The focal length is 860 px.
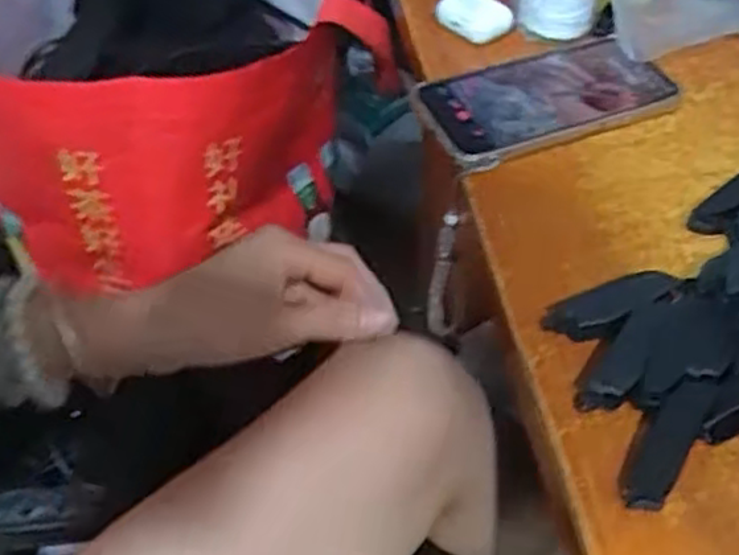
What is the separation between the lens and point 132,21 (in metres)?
0.72

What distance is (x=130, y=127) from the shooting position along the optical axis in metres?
0.59

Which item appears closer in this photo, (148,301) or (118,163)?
(148,301)

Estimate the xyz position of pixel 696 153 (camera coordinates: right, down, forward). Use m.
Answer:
(0.205, -0.078, 0.512)

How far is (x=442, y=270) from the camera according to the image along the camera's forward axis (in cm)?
55.4

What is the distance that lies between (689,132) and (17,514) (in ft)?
1.88

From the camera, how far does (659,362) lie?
38.4cm

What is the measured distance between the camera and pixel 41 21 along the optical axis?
0.75 m

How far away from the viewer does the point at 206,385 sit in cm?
66.0

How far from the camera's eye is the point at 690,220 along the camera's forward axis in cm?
46.2

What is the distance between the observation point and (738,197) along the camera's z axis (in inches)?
18.08

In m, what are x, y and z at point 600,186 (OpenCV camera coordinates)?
(0.137, -0.054, 0.493)

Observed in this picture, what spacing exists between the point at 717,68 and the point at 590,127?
0.429ft

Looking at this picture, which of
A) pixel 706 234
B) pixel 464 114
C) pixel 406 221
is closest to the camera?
pixel 706 234

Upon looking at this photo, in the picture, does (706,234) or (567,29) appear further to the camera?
(567,29)

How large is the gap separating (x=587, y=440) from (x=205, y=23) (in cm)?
47.6

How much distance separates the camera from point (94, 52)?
75.2 centimetres

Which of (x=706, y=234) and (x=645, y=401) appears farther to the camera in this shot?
(x=706, y=234)

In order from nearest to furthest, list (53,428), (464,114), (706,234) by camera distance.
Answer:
1. (706,234)
2. (464,114)
3. (53,428)

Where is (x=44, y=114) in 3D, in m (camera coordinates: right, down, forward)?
(-0.210, -0.109, 0.598)

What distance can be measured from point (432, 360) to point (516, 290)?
0.06 metres

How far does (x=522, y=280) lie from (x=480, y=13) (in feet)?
0.76

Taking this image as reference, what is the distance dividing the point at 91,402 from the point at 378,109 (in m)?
0.56
